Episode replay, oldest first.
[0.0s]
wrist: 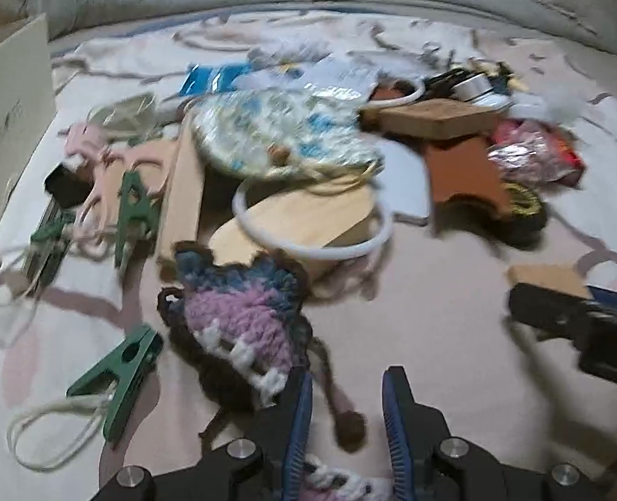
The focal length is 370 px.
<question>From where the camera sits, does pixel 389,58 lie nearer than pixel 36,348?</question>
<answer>Nope</answer>
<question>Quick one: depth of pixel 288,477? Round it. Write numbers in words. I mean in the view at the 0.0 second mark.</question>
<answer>Seven centimetres</answer>
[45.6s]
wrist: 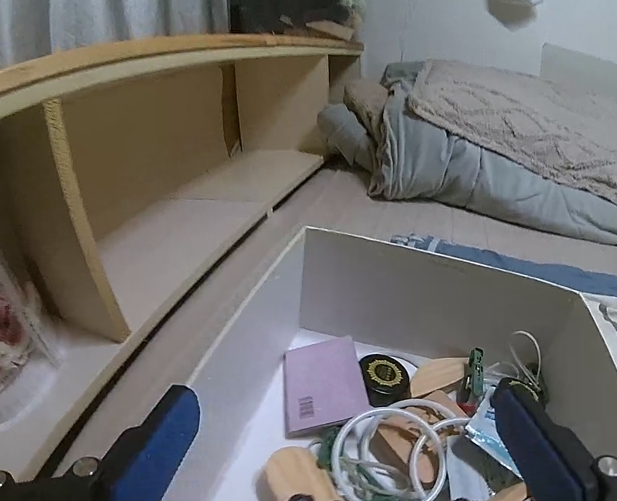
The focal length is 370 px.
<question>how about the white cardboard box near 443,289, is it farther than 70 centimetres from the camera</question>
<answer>Nope</answer>
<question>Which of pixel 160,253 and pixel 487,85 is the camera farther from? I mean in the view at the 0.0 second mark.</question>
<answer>Pixel 487,85</answer>
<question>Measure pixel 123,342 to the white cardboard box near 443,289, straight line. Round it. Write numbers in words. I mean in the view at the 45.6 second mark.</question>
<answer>Thirty-one centimetres</answer>
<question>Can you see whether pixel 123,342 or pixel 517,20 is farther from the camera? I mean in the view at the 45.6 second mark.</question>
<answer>Pixel 517,20</answer>
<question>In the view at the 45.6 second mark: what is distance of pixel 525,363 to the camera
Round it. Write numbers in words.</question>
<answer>Twenty-nine centimetres</answer>
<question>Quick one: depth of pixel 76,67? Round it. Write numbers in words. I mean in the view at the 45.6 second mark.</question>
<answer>Twenty-three centimetres</answer>
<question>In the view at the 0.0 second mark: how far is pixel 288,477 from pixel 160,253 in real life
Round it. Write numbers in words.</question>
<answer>Twelve centimetres</answer>
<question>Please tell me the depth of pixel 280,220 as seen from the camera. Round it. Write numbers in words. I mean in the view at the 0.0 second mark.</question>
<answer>Seventeen centimetres</answer>
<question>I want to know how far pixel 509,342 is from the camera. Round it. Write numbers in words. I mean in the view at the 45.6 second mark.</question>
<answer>Twenty-nine centimetres</answer>
